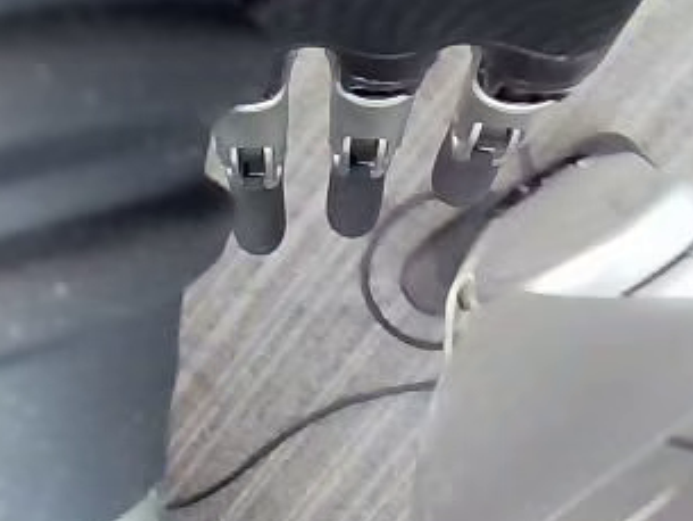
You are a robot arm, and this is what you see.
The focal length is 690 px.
Input: Could you work out the distance between the surface at (644, 317) and the surface at (519, 28)?
A: 0.27m B: 0.12m C: 0.06m D: 0.58m
Output: B
Input: camera to the surface at (332, 474) distance pls
A: 0.62m B: 0.39m
Output: A
Input: Compare the depth of the surface at (519, 28) and the surface at (305, 501). Which is farther?
A: the surface at (519, 28) B: the surface at (305, 501)
Output: B
Input: Roughly how much farther back than the surface at (344, 92) is the surface at (644, 317)?
A: 0.06m B: 0.03m C: 0.04m
Output: C
Input: What distance separates the surface at (291, 478) from the camera?
A: 0.31m B: 0.62m
Output: B
Input: Has the surface at (280, 392) got more than 0.8m of space between it and the camera?
A: No B: Yes
Output: A
